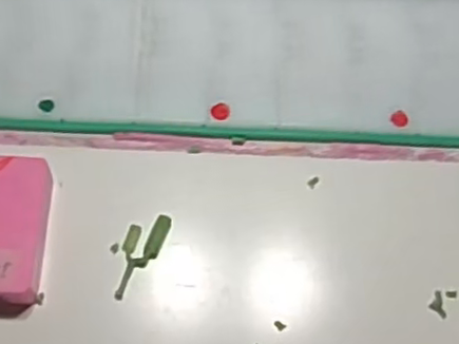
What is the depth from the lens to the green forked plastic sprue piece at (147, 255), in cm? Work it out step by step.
Edge pixels: (159, 215), (119, 300)
Actual span parallel to the image plane ~ 4.7 cm
Span in the image = sqrt((159 - 119)**2 + (300 - 215)**2) = 94 px
Focal length ~ 700 px
Distance = focal length * actual span / span in the image = 700 * 4.7 / 94 = 35.0 cm
